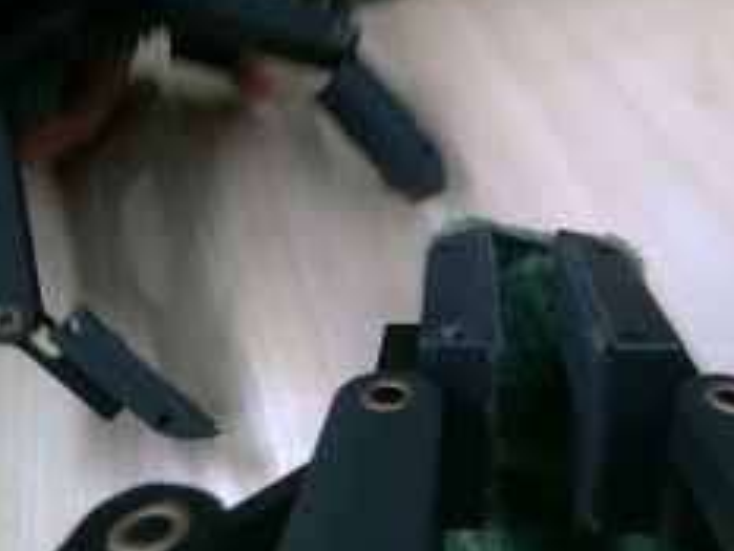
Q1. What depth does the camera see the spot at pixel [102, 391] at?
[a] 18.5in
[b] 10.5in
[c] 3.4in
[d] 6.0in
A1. d

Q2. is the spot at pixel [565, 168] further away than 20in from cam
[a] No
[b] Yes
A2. a

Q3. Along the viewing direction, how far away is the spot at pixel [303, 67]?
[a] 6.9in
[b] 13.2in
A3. a

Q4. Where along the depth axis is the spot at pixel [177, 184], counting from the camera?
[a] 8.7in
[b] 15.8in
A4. a

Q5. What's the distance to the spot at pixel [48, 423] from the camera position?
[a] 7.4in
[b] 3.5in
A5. a

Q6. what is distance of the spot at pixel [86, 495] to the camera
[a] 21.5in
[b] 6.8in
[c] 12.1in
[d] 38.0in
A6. b

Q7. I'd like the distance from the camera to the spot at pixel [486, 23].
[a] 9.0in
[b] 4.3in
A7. a

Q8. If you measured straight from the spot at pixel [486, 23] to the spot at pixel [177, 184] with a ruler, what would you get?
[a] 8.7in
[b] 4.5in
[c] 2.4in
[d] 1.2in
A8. b

